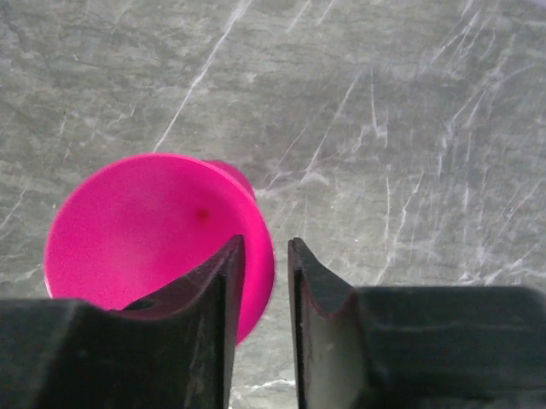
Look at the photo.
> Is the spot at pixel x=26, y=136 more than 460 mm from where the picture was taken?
no
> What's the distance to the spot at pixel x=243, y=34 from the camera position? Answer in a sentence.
Judging by eye, the spot at pixel x=243, y=34 is 272 mm from the camera.
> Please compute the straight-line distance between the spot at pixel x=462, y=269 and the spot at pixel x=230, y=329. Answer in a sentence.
The spot at pixel x=462, y=269 and the spot at pixel x=230, y=329 sit about 278 mm from each other.
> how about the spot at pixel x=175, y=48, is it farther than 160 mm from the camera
yes
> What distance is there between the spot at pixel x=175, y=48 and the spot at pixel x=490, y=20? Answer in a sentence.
A string stretched from the spot at pixel x=175, y=48 to the spot at pixel x=490, y=20 would measure 267 mm.
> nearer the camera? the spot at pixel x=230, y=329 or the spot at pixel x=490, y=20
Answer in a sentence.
In this photo, of the spot at pixel x=230, y=329 and the spot at pixel x=490, y=20, the one closer to the camera is the spot at pixel x=230, y=329.
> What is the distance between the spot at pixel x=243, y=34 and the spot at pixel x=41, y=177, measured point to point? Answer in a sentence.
The distance separating the spot at pixel x=243, y=34 and the spot at pixel x=41, y=177 is roughly 204 mm.
